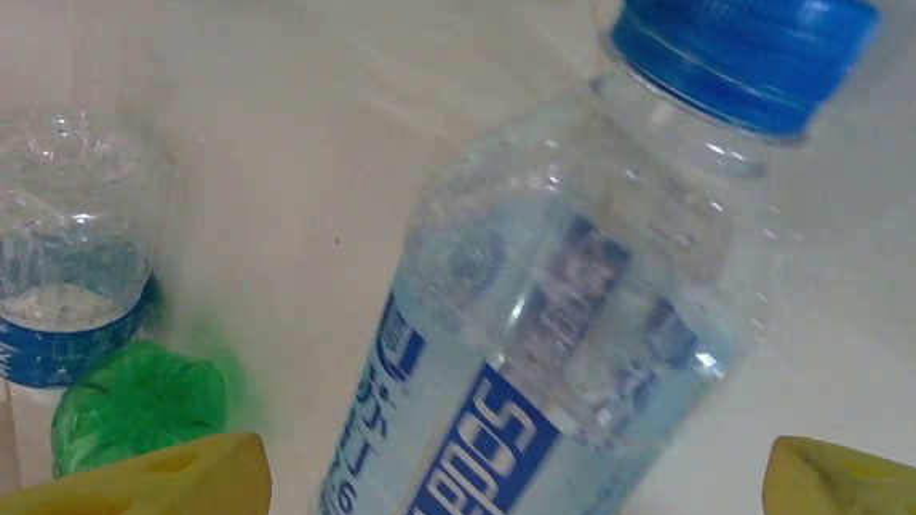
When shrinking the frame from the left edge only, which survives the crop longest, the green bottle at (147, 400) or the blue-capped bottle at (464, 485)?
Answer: The blue-capped bottle.
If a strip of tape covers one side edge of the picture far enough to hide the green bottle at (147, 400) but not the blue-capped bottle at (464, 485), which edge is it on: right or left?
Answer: Left.
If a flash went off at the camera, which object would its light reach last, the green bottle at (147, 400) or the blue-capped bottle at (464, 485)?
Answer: The green bottle.
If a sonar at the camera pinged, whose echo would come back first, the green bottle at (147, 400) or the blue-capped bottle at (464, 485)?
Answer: The blue-capped bottle.
